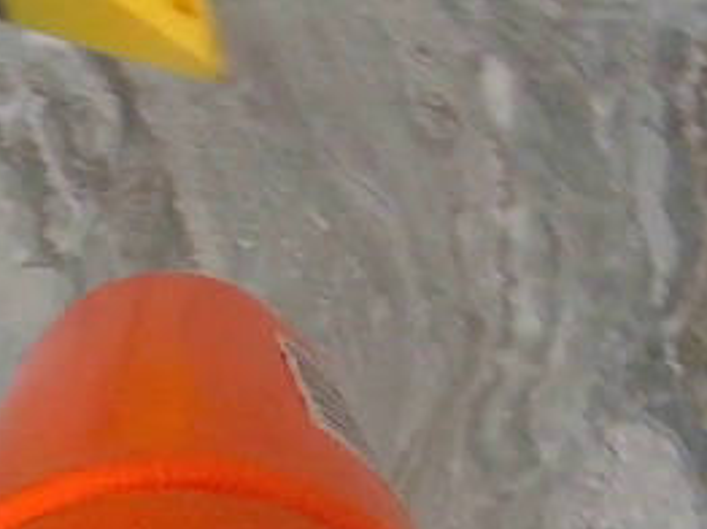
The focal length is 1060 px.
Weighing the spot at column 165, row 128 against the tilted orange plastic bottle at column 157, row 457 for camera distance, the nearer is the tilted orange plastic bottle at column 157, row 457.
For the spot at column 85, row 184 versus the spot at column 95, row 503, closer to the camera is the spot at column 95, row 503.
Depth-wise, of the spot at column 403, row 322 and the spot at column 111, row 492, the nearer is the spot at column 111, row 492.
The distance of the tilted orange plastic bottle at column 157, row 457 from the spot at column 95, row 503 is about 0.6 cm.
